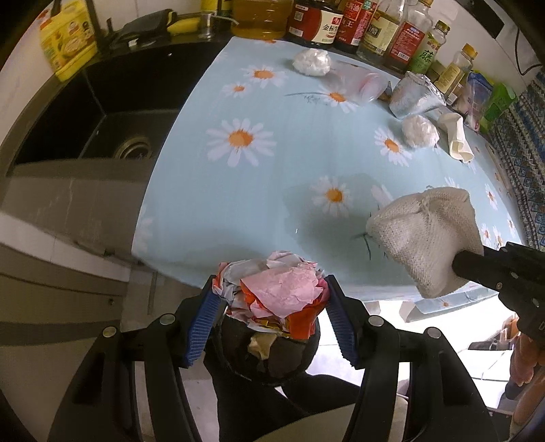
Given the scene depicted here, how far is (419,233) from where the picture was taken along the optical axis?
0.330ft

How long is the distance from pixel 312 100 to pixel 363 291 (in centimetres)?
22.7

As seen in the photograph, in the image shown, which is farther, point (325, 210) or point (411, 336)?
point (325, 210)

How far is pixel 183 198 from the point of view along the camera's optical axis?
16.2 cm

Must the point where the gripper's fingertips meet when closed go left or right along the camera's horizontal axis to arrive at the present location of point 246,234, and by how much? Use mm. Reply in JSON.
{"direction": "left", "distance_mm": 21}

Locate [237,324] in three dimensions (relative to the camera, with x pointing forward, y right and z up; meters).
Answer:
(0.511, -0.095, -0.258)

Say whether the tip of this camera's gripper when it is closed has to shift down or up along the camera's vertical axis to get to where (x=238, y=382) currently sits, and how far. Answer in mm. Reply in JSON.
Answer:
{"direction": "down", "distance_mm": 327}

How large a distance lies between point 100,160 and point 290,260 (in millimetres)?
221

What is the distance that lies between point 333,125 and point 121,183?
0.234 m

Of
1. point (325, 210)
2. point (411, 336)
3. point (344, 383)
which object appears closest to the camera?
point (411, 336)

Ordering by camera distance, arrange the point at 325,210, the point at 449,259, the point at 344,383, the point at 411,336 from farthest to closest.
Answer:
the point at 344,383 → the point at 325,210 → the point at 449,259 → the point at 411,336

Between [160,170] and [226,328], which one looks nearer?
[160,170]

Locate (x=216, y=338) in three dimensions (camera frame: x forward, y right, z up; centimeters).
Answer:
(41.3, -12.8, -25.0)

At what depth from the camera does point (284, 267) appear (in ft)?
0.322

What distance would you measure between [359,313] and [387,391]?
43 mm

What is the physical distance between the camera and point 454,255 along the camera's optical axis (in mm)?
95

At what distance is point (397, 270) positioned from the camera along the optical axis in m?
0.169

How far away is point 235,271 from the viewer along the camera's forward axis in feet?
0.324

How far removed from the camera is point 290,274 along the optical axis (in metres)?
0.093

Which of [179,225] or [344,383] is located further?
[344,383]

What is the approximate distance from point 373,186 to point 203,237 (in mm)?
168

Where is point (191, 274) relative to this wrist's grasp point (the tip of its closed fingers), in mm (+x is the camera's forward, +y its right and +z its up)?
(20, -63, -1)

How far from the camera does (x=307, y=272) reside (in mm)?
95

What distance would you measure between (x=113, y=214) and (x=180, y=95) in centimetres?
38.8

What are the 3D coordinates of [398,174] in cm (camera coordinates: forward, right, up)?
(20.8, 14.4, 6.1)

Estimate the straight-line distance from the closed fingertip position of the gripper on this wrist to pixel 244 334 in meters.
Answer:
0.469

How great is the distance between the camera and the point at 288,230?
166 millimetres
